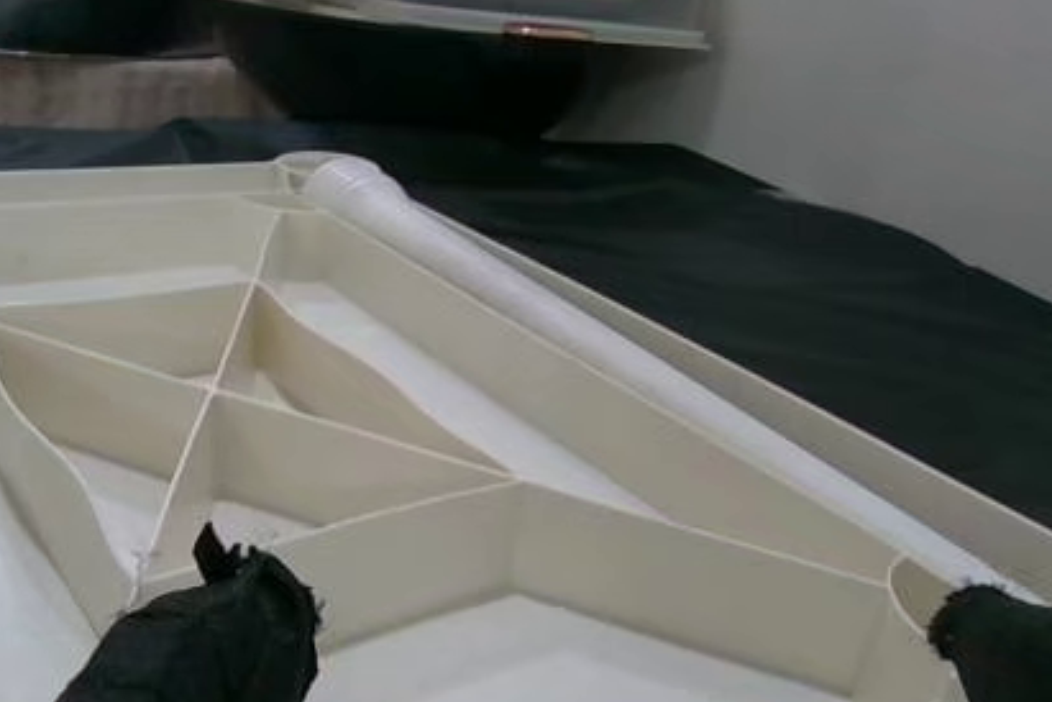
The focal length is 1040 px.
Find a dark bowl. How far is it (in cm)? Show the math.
Pixel: (272, 42)
Opposite edges: (217, 28), (566, 107)
Size in pixels = √((566 − 217)² + (107 − 28)²) = 358 px
Actual size ≈ 28.3 cm
Depth = focal length × actual size / size in pixels = 1040 × 28.3 / 358 = 82.2 cm
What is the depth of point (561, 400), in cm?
34.6
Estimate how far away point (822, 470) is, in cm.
30.2
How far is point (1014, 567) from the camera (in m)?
0.281
